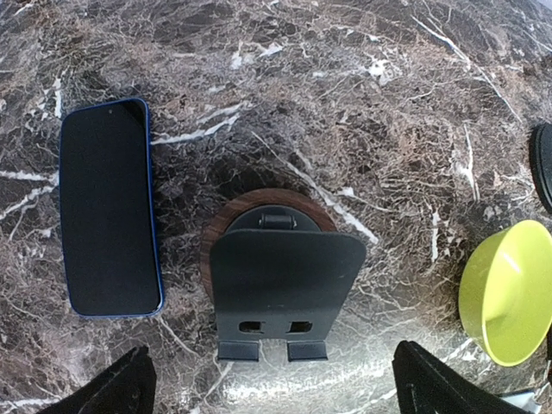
Relative to the camera, the surface at <102, 289> sits at a depth of 17 cm.
The range from the camera to the surface at <122, 122> is 18 cm.
Between the surface at <489, 268> and the surface at <517, 119>, the more distant from the lens is the surface at <517, 119>.
The scene depth at the surface at <97, 96> is 19 cm.
